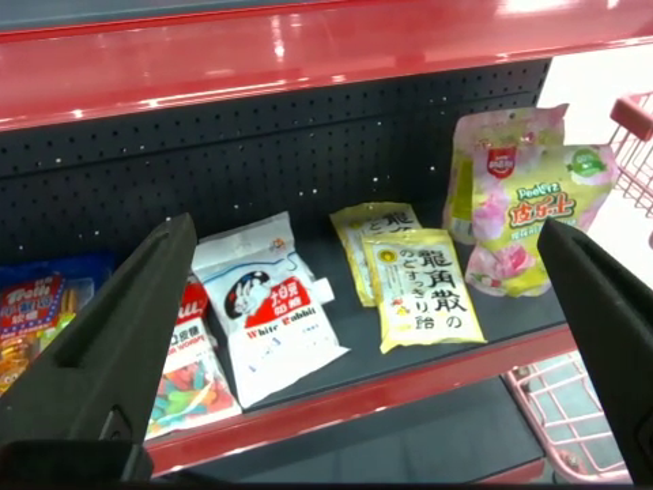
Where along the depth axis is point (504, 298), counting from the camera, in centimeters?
59.6 centimeters, roughly.
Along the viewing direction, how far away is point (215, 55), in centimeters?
The depth is 21.4 centimeters.
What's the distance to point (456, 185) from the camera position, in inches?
Approximately 23.7 inches.
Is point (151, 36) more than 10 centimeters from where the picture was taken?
yep
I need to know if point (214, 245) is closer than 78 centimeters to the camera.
yep
